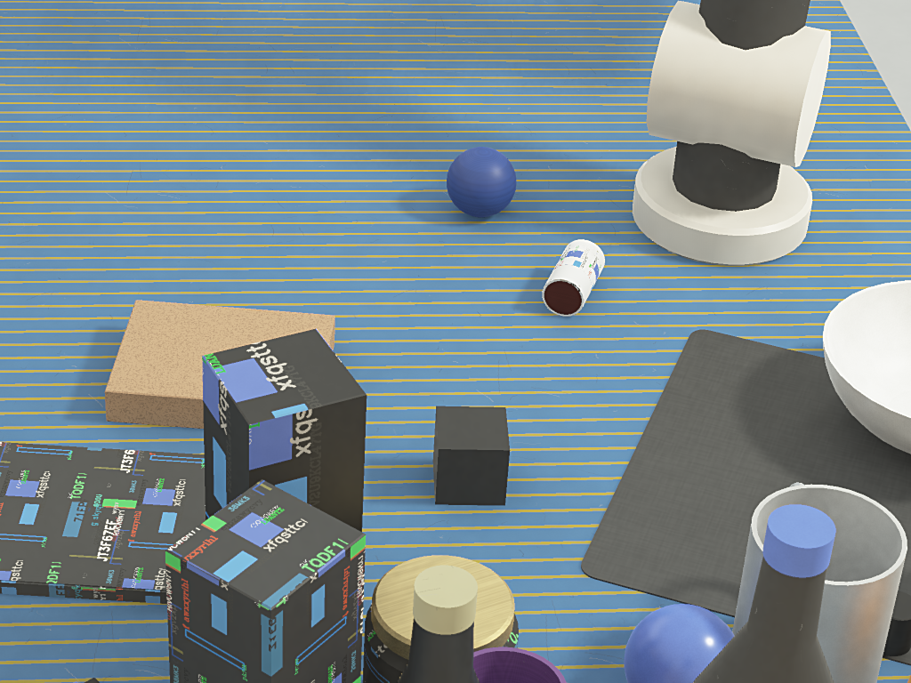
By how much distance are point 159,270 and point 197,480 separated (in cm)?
27.4

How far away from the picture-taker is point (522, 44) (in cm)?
196.1

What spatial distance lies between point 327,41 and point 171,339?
0.536m

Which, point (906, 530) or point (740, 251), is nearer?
point (906, 530)

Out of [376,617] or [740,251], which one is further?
[740,251]

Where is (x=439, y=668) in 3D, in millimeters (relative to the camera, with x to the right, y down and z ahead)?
(-8, 156, 997)

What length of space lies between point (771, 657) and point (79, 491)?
577 millimetres

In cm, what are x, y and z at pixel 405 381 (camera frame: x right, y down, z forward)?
(-3.6, 2.9, 151.1)

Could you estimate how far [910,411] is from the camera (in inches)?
59.25

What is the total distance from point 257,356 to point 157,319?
0.357m

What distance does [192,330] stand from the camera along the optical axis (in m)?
1.504

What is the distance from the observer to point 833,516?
1.272 m

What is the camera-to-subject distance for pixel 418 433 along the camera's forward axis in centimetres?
146.2

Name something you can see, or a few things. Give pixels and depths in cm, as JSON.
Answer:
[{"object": "cube", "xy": [471, 455], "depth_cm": 137.6}, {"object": "battery", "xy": [573, 277], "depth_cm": 157.7}]

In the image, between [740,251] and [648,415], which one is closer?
[648,415]

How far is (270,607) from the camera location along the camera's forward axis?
101.9cm

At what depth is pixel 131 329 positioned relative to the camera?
150.1cm

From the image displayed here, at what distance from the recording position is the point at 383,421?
4.829ft
